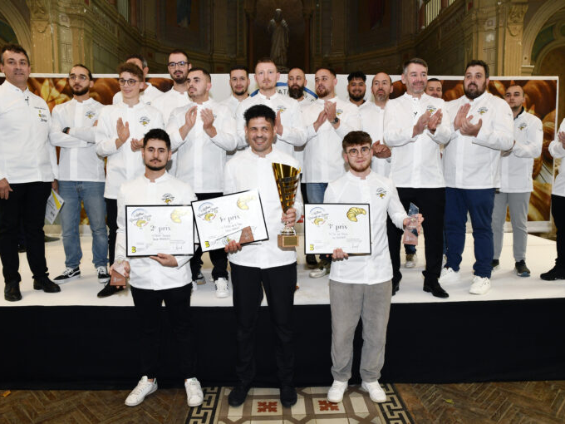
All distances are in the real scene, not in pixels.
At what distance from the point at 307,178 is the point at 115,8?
32.0ft

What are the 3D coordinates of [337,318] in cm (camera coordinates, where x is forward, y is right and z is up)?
(263, 35, -66)

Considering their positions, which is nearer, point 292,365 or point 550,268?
point 292,365

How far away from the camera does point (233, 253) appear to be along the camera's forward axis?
2545 millimetres

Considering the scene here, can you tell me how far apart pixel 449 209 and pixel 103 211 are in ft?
10.2

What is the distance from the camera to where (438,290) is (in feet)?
10.5

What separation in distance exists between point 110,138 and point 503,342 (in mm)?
3374

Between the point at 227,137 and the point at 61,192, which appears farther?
the point at 61,192

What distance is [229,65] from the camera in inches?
626

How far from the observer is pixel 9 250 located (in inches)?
132

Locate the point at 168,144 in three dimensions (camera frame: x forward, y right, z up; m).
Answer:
(2.60, -0.70, 0.42)

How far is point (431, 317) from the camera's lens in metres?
3.01

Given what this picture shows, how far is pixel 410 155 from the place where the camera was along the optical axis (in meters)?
3.29

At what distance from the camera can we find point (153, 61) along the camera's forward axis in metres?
13.9

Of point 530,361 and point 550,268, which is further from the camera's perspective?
point 550,268

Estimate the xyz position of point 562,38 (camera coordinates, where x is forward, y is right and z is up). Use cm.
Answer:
(1095, 746, 461)

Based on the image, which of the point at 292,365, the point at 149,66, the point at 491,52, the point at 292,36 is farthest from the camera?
the point at 292,36

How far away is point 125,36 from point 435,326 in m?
12.1

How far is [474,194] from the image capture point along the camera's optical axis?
3411 millimetres

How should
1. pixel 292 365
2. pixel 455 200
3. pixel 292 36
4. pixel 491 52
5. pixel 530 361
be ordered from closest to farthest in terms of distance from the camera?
pixel 292 365, pixel 530 361, pixel 455 200, pixel 491 52, pixel 292 36

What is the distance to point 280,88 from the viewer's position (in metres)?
6.12

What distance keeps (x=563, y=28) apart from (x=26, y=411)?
44.8 ft

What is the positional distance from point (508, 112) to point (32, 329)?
398cm
